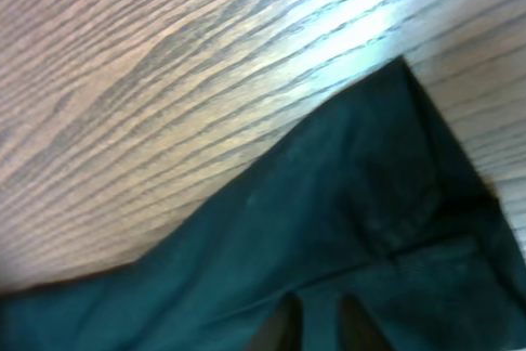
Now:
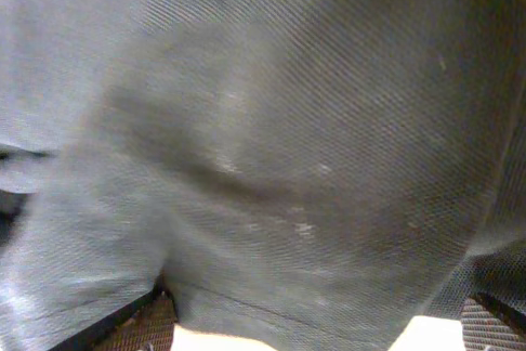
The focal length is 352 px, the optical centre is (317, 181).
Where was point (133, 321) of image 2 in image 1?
on the gripper
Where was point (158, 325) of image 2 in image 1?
on the gripper
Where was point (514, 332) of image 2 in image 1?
on the gripper
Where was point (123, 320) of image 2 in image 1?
on the gripper
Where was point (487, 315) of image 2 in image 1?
on the gripper
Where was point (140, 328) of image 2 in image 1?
on the gripper
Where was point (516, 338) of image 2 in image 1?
on the gripper
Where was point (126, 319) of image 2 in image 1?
on the gripper
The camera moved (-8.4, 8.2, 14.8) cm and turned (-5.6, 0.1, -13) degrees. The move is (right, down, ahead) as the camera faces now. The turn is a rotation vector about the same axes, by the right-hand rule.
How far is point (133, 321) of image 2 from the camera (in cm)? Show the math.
Same point in image 1: it moves with the camera, so can't triangulate
Depth by eye ~ 7.5 cm
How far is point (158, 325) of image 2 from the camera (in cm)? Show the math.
Same point in image 1: it moves with the camera, so can't triangulate
Depth by eye ~ 8.7 cm
